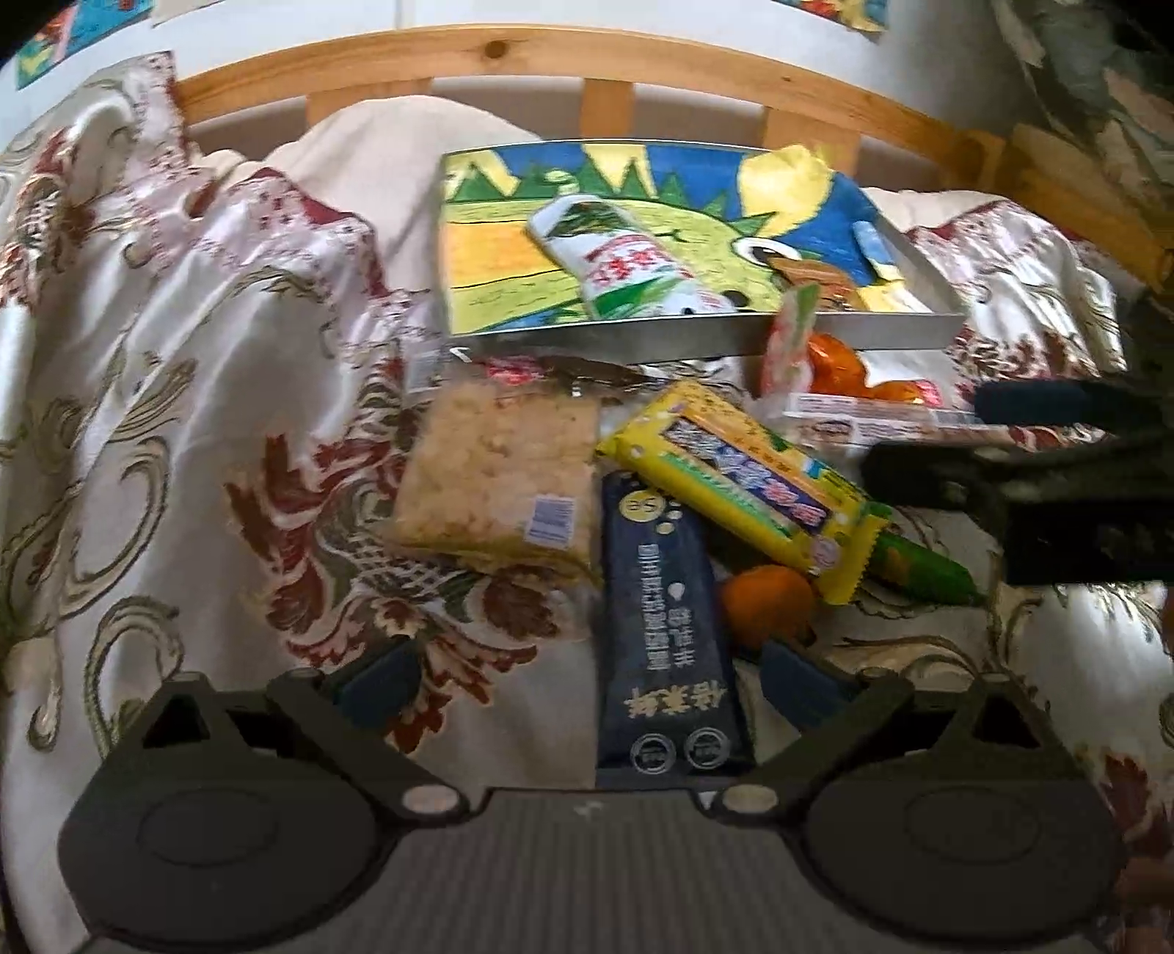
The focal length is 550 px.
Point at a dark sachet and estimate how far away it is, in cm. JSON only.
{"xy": [670, 710], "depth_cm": 14.7}
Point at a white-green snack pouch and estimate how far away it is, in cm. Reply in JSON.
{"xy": [621, 266], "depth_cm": 30.4}
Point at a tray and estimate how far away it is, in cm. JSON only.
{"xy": [727, 210], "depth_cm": 39.6}
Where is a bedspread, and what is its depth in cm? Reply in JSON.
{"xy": [210, 428], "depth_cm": 16.2}
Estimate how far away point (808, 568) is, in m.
0.175
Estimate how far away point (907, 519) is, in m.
0.216
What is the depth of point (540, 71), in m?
0.373
